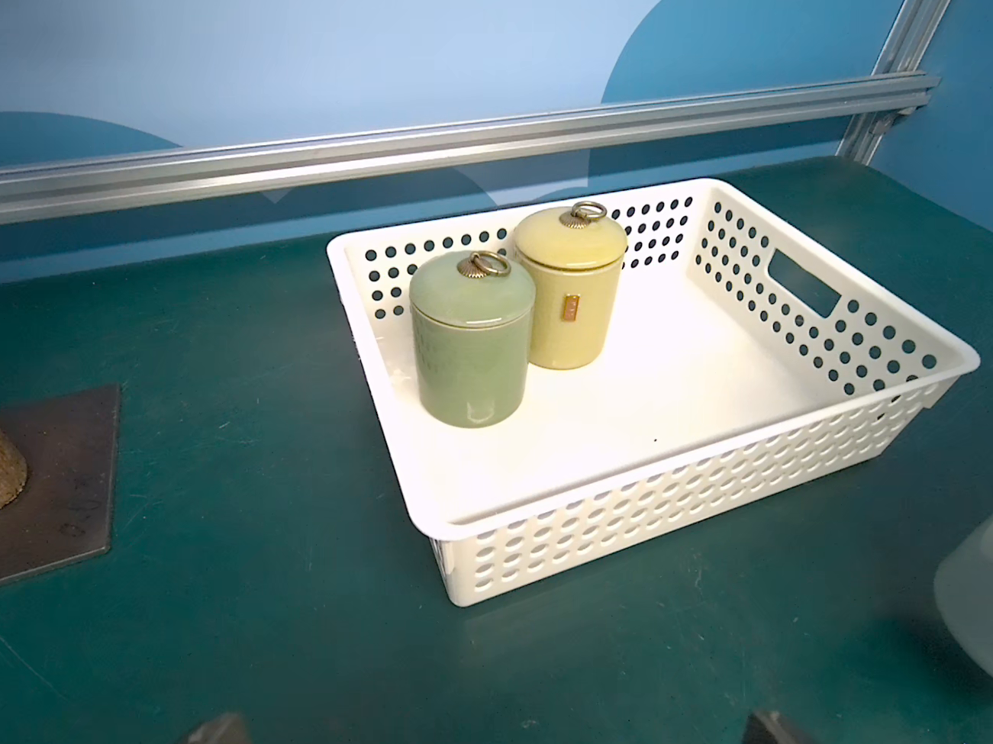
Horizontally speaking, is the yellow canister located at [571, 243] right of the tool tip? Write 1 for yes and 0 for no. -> 1
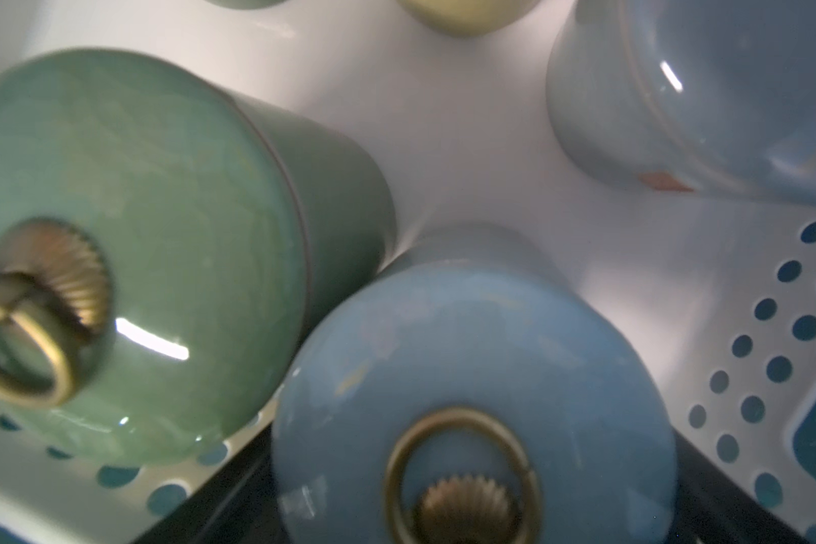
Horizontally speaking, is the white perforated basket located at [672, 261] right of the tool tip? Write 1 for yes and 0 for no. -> 1
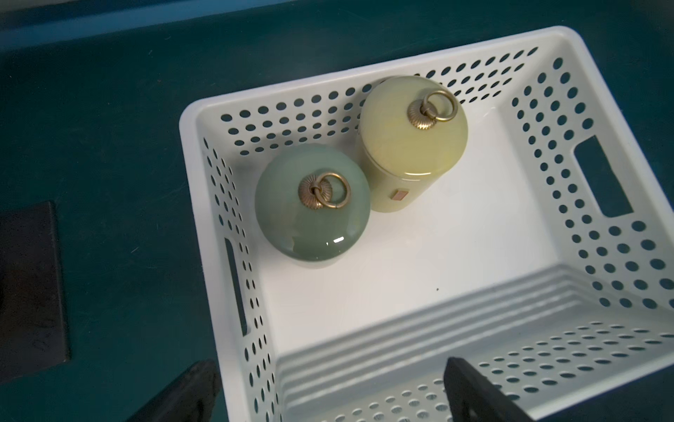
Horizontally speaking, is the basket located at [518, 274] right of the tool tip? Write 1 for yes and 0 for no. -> 1
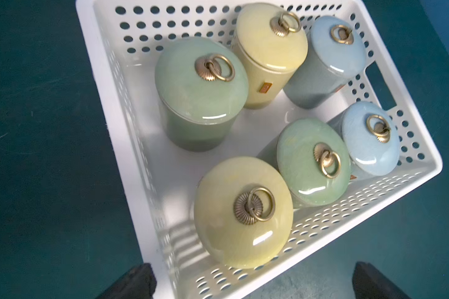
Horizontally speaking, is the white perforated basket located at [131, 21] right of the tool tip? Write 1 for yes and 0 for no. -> 0
